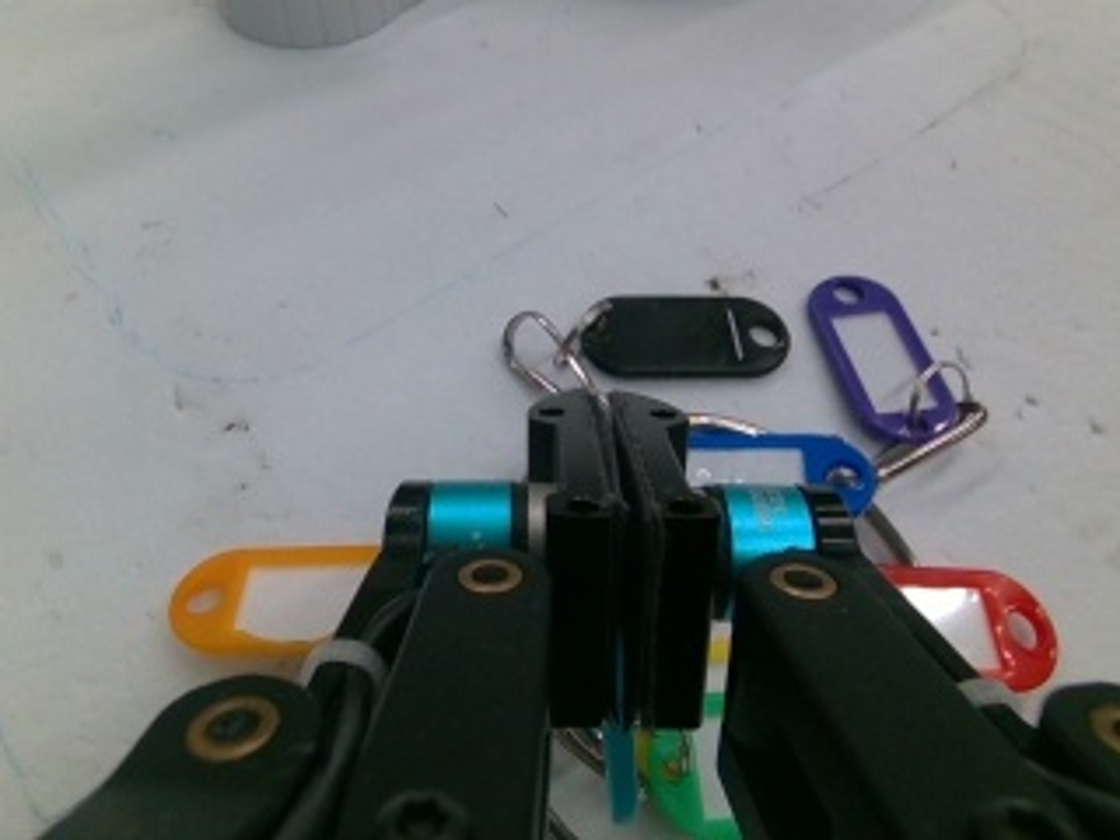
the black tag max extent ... 0.048 m
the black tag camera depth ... 0.173 m
